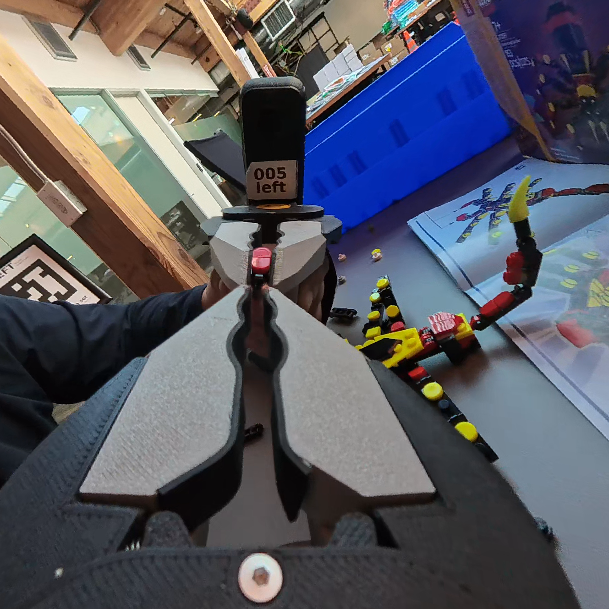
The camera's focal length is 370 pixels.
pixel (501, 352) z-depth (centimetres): 20
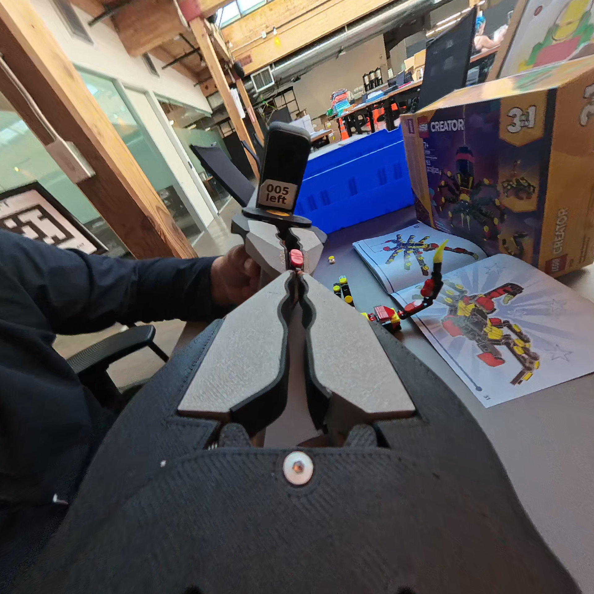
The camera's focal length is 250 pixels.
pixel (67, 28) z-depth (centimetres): 290
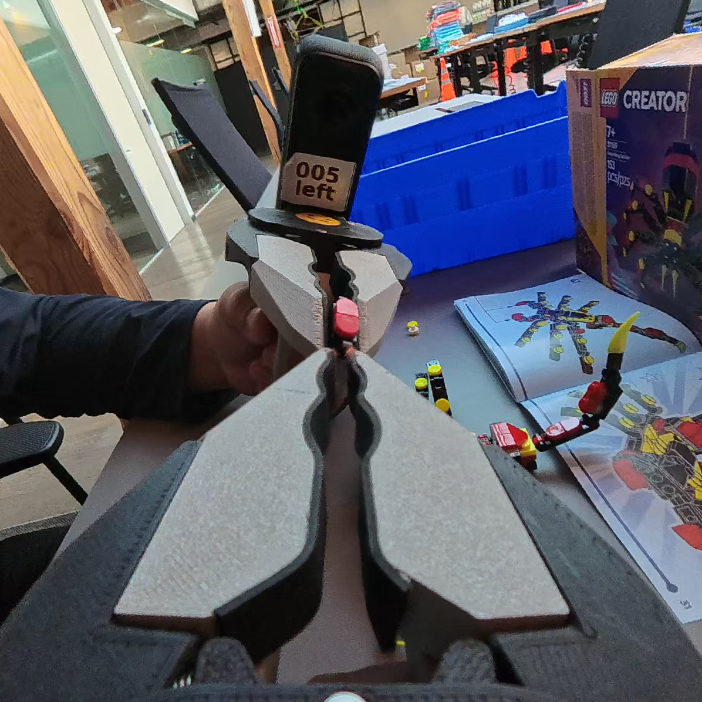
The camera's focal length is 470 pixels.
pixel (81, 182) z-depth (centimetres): 110
